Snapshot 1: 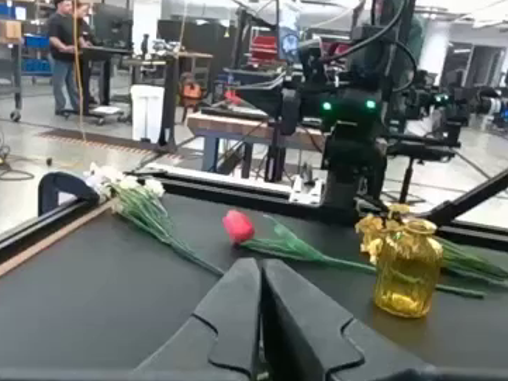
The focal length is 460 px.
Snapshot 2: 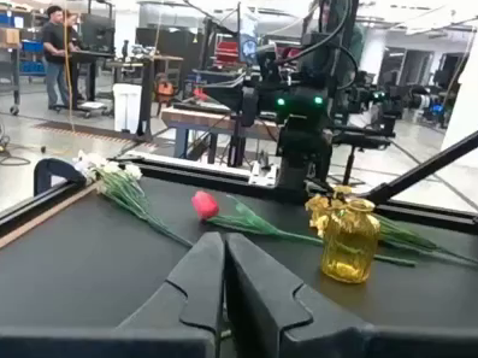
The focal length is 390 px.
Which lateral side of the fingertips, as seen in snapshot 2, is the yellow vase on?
right
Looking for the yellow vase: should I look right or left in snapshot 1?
right
